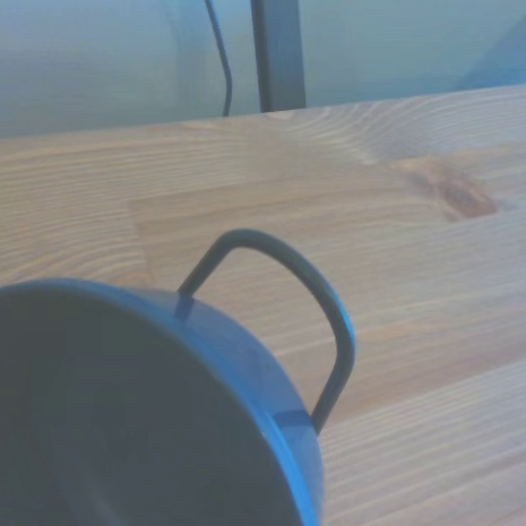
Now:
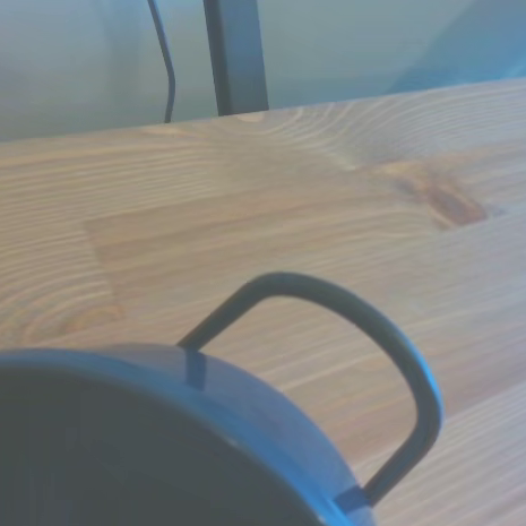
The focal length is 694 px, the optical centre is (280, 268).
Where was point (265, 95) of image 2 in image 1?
[303, 95]
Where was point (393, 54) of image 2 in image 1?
[451, 55]
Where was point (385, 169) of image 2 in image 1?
[402, 164]
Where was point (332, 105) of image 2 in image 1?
[357, 105]
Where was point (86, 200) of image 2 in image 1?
[130, 183]
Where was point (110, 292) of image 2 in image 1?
[145, 261]
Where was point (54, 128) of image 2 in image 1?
[125, 120]
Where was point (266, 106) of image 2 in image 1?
[303, 105]
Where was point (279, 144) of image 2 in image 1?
[305, 139]
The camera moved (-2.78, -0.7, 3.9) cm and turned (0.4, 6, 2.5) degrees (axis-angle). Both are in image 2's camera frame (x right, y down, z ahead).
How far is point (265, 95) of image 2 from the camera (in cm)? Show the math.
In image 1: (303, 95)
Lens distortion: small
Without the rotation = (303, 95) rotated by (-0.4, -6, -2.5) degrees = (223, 100)
Shift in x = 223 - 265 = -42 px
Pixels from centre = 223 - 280 = -57 px
Depth = (focal length * move right - pixels from centre * move ahead) / shift = (694 * (-2.78) - (-57) * 3.9) / (-42) = (-1929.32 - (-222.3)) / (-42) = -1707.02 / (-42) = 40.6 cm
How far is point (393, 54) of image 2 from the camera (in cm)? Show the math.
In image 1: (451, 55)
Lens distortion: small
Without the rotation = (451, 55) rotated by (-0.4, -6, -2.5) degrees = (366, 59)
Shift in x = 366 - 393 = -27 px
Pixels from centre = 366 - 280 = 86 px
Depth = (focal length * move right - pixels from centre * move ahead) / shift = (694 * (-2.78) - 86 * 3.9) / (-27) = (-1929.32 - 335.4) / (-27) = -2264.72 / (-27) = 83.9 cm
